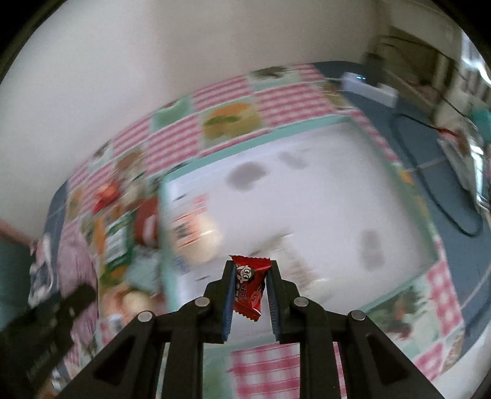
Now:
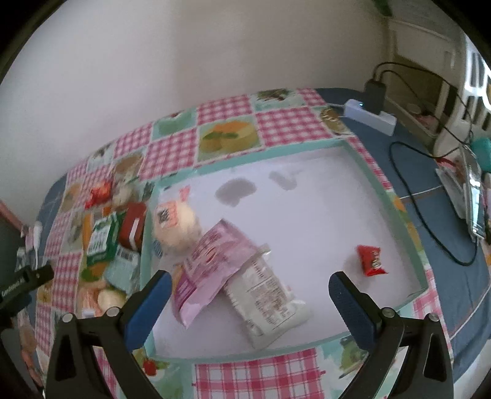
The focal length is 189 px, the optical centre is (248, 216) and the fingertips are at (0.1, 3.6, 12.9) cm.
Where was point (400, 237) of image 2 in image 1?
[409, 211]
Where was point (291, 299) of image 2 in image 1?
[316, 278]
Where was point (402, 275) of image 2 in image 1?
[413, 247]
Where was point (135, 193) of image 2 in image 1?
[143, 190]
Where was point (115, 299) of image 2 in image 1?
[140, 301]
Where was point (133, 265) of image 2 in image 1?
[155, 263]
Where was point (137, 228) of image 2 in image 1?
[153, 225]
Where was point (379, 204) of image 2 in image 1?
[386, 178]
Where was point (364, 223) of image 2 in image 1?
[374, 198]
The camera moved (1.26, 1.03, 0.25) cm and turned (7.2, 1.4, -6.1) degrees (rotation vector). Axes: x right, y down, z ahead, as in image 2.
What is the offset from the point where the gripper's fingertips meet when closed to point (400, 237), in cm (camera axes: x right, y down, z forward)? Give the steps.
Same point in image 1: (409, 211)
Lens distortion: too large to triangulate
Depth by eye ≈ 16.2 cm
Right of the camera ≈ 17.2 cm
Down from the camera ≈ 2.4 cm
Offset = (right, down, depth) − fingertips = (17.2, 2.4, 16.2) − (0.1, 3.6, 12.9) = (17.1, -1.2, 3.3) cm
Is that point where the fingertips would close? no
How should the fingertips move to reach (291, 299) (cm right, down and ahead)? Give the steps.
Same point in image 1: (316, 278)
Lens distortion: small
Corrected for the turn = (316, 278) rotated by (-7.2, -1.4, 6.1) degrees = (306, 312)
Disparity in x = 306 − 291 = 15 px
Pixels from centre = 306 − 248 = 58 px
Depth = (focal length × move right − pixels from centre × move ahead) ÷ disparity = (189 × 1.26 − 58 × 0.25) ÷ 15 = (238.14 − 14.5) ÷ 15 = 223.64 ÷ 15 = 14.9 cm
Right of the camera ≈ 3.7 cm
Down from the camera ≈ 7.2 cm
Offset = (right, down, depth) − fingertips = (3.7, 7.2, 14.9) − (0.1, 3.6, 12.9) = (3.6, 3.6, 2.0) cm
Is that point where the fingertips would close? no
